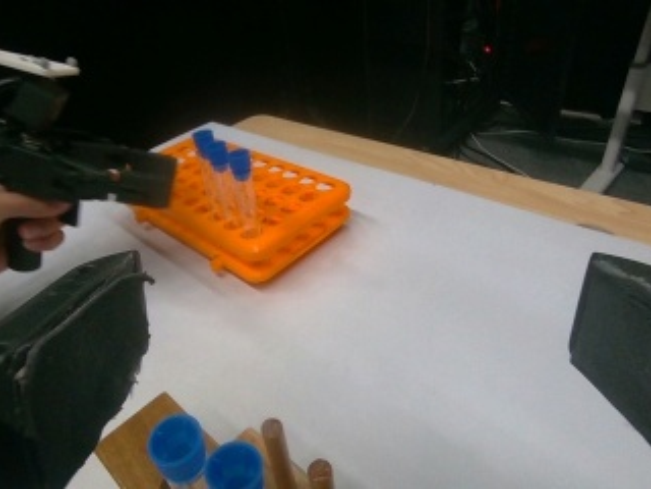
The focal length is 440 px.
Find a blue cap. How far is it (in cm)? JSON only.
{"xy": [178, 443], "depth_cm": 13.4}
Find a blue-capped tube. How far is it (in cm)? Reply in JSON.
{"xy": [239, 157], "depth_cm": 31.0}
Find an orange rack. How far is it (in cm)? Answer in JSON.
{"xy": [302, 198], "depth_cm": 39.8}
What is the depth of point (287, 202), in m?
0.39
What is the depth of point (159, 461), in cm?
12.5
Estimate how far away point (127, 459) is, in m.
0.17
